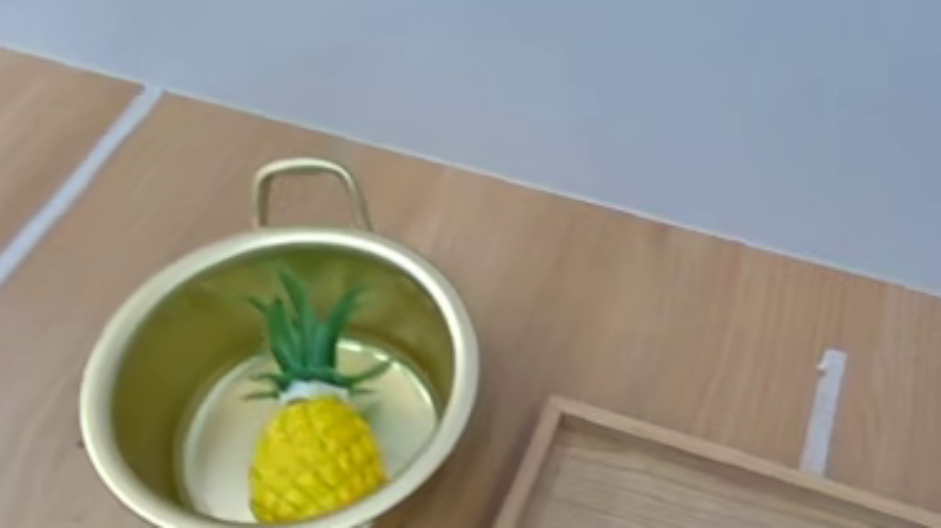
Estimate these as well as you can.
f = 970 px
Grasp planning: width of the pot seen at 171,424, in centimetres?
Something like 16.1 centimetres.
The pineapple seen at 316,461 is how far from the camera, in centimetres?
Estimated at 40.5 centimetres.
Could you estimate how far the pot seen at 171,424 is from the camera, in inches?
The camera is 17.7 inches from the pot seen at 171,424.
